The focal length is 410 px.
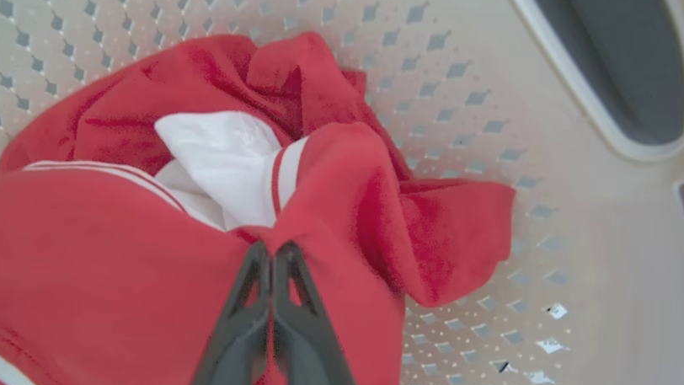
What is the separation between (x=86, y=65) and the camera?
0.502 ft

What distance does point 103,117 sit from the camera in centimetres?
14.5

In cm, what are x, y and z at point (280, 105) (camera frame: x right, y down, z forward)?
(-2.4, -3.4, 16.4)

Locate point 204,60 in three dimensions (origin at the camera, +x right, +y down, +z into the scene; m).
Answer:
(-0.052, -0.051, 0.155)

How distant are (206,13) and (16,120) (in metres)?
0.089

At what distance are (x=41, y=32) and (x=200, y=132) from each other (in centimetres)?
6.4

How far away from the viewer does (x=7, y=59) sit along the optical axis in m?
0.128

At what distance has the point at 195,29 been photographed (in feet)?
0.517

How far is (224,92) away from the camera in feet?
0.522

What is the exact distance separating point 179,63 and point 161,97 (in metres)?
0.014

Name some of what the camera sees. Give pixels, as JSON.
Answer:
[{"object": "red clothing", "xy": [90, 259]}]

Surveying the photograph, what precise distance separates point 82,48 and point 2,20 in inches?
1.19

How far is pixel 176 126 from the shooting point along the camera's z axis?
0.149 meters

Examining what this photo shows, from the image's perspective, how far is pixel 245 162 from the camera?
151mm

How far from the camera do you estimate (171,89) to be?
151 millimetres
